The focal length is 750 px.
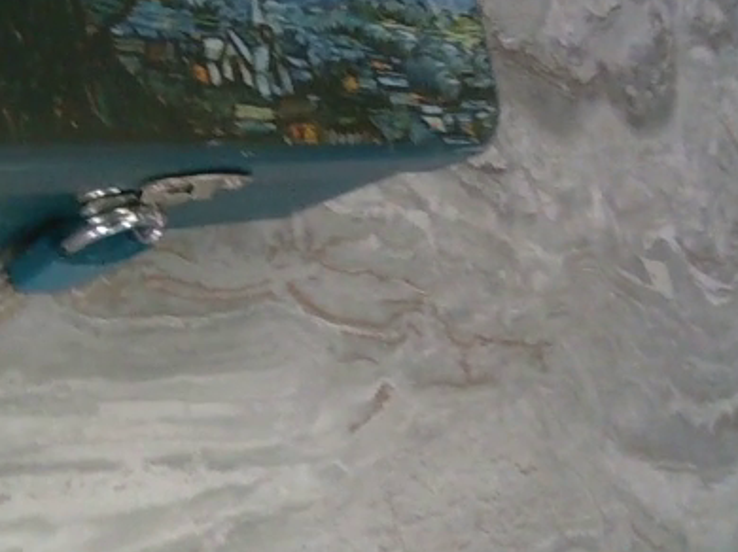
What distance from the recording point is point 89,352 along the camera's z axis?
0.177 meters

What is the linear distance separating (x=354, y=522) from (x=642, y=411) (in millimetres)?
204

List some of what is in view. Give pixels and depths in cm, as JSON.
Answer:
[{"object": "box", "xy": [195, 19], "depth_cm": 12.4}, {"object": "bench", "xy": [383, 492], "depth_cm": 23.8}]

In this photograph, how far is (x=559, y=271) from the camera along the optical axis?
0.340 meters

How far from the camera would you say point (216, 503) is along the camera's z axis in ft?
0.636

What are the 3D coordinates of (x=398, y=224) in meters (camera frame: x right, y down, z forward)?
(0.010, -0.018, 0.267)

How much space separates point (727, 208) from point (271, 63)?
17.78 inches

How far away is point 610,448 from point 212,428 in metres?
0.217

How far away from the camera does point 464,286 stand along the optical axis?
0.288 metres

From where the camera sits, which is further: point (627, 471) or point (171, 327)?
point (627, 471)

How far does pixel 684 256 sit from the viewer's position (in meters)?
0.443

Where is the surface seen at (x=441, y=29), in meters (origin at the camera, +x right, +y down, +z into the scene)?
(0.016, -0.056, 0.174)

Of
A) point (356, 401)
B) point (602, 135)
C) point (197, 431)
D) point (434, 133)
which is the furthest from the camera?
point (602, 135)

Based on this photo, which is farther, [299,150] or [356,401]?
[356,401]

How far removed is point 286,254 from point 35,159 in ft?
0.424

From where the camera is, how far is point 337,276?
24.1 cm

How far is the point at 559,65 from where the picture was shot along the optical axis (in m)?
0.373

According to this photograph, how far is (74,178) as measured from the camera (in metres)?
0.112
